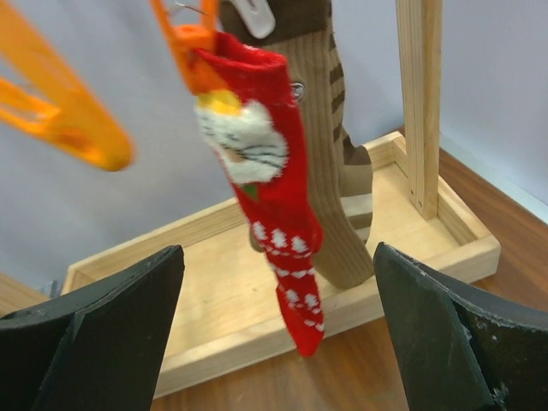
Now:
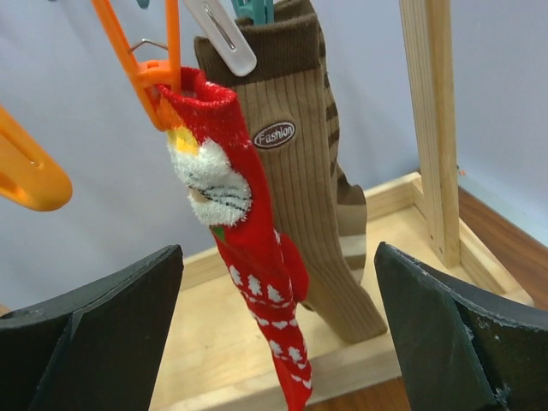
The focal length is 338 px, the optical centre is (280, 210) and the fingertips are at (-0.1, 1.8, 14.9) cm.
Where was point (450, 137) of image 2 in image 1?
[435, 100]
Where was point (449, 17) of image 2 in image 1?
out of view
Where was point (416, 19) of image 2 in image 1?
out of view
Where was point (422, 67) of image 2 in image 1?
[413, 32]
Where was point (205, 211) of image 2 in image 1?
[239, 170]
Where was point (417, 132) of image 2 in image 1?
[403, 93]
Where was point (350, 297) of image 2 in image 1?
[347, 245]
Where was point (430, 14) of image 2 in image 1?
out of view
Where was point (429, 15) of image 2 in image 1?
out of view
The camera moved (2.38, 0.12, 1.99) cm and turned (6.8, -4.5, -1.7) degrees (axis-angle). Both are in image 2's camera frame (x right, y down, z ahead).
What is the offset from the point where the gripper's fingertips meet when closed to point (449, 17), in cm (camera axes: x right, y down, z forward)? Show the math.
Match in image 1: out of view, so can't triangulate
Depth by eye ~ 22.3 cm
Right of the camera ~ 11.3 cm
Down from the camera ~ -13.0 cm
From the fingertips = (right, down, depth) - fingertips = (11.3, -13.0, 22.3) - (-0.1, 1.8, 14.9) = (11.4, -14.8, 7.4) cm
Between the fingers? no
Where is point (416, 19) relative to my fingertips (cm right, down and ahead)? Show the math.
Match in image 1: out of view, so can't triangulate
Depth by eye ~ 23.4 cm
Right of the camera ~ 9.5 cm
Down from the camera ~ -13.5 cm
From the fingertips = (right, down, depth) - fingertips = (9.5, -13.5, 23.4) - (-0.1, 1.8, 14.9) = (9.6, -15.3, 8.5) cm
Between the fingers? no
